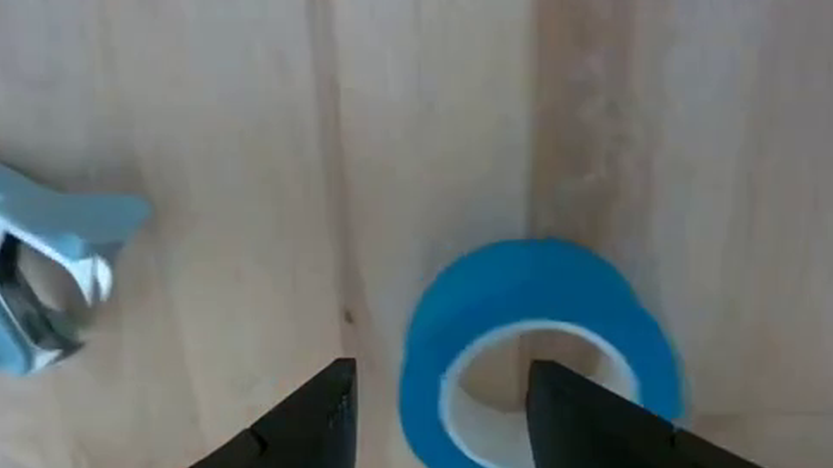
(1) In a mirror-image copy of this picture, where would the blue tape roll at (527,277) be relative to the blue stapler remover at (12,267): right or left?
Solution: left
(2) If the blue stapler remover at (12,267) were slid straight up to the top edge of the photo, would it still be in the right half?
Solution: no
